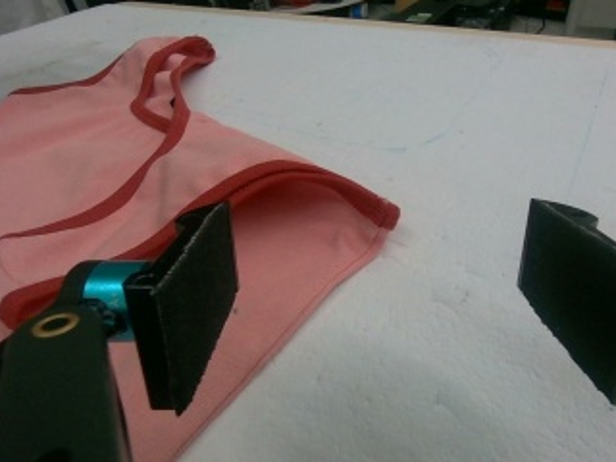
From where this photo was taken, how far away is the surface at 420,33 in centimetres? 37 cm
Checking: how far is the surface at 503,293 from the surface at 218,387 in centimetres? 11 cm
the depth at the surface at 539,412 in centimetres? 12 cm
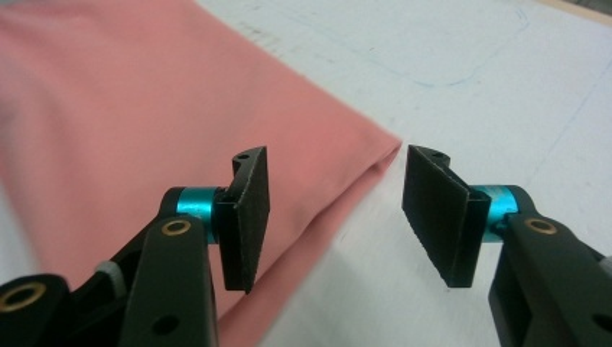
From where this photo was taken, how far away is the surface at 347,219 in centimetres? 17 cm
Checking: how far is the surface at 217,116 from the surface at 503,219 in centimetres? 17 cm
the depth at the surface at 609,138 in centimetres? 20 cm
